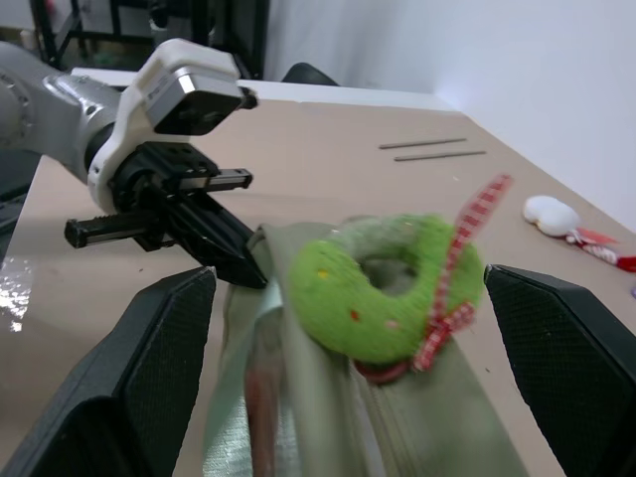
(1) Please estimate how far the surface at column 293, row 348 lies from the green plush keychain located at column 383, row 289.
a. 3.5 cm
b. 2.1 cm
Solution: a
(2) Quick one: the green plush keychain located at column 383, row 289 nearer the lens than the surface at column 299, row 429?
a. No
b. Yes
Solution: a
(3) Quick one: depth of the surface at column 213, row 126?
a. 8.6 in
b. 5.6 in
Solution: a
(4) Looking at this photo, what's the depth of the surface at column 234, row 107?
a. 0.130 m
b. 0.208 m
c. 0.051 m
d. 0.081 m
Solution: b
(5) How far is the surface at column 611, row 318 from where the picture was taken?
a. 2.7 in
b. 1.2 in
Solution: a
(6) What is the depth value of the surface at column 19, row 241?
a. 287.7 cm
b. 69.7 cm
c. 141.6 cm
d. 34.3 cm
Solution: d
